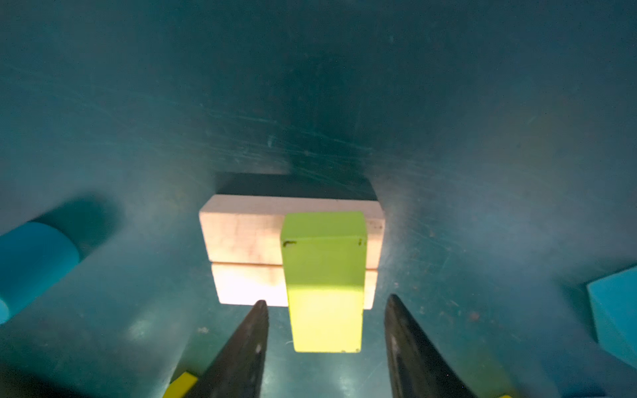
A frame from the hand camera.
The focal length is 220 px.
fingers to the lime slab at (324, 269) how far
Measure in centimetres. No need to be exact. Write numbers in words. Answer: three centimetres
